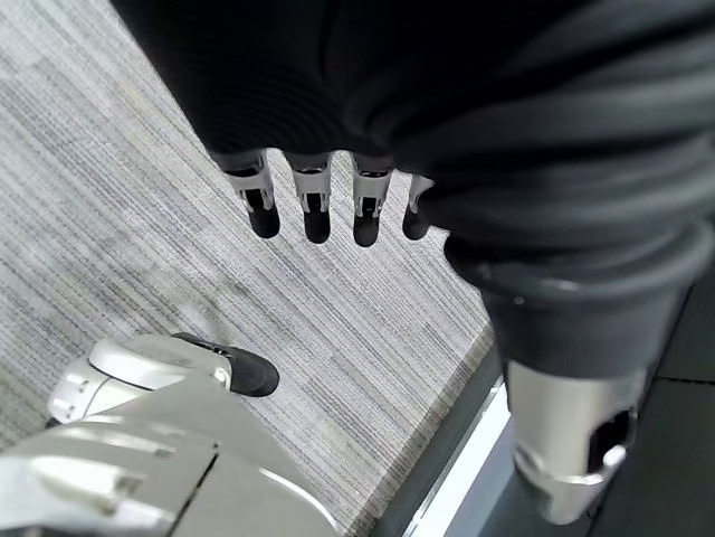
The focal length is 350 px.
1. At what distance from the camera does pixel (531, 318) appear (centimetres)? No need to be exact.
6 centimetres
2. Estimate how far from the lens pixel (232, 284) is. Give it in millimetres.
598 millimetres
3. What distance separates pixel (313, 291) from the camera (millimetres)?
652 millimetres
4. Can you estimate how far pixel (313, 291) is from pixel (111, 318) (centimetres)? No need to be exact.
31 centimetres
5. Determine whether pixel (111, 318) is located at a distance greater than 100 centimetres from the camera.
no
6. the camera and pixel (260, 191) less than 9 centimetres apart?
no
